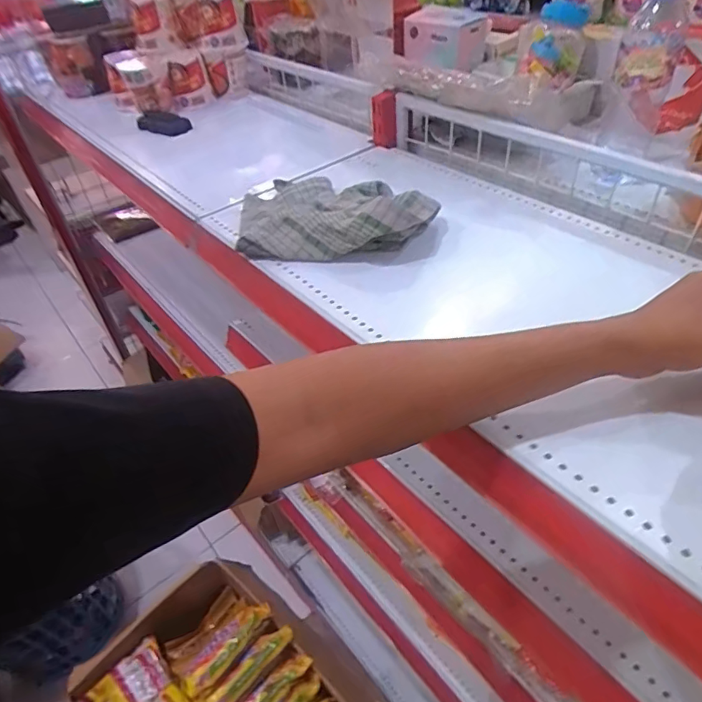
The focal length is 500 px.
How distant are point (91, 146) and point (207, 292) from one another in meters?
0.610

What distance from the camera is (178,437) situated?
27.6 centimetres

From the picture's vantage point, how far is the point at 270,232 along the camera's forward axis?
59.8 centimetres

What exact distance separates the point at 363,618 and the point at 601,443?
115.0 centimetres

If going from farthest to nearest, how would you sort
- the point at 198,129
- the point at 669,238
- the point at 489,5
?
1. the point at 489,5
2. the point at 198,129
3. the point at 669,238

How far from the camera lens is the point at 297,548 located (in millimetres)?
1418

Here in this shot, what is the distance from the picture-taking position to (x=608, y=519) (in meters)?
0.338

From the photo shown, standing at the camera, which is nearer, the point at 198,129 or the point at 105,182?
the point at 198,129

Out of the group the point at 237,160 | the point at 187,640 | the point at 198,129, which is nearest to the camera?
the point at 187,640

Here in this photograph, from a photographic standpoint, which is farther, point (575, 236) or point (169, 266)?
point (169, 266)

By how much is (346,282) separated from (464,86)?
347 mm

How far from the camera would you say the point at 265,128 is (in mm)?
1013

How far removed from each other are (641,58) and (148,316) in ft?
4.989

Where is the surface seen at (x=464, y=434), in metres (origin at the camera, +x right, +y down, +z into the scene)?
(0.089, 0.065, 0.389)

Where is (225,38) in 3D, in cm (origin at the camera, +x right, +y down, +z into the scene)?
(-24.8, -61.7, 98.4)

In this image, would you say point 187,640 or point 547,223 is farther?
point 187,640

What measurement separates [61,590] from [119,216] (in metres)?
1.457

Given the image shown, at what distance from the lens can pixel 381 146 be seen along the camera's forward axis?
830 millimetres

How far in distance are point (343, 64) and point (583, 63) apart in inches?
19.33

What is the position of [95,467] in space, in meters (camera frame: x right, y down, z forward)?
(-0.134, 0.061, 0.262)

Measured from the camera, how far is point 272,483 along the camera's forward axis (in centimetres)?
30.8

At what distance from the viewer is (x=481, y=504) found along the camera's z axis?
54.2 cm

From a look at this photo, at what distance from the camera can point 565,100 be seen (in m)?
0.763
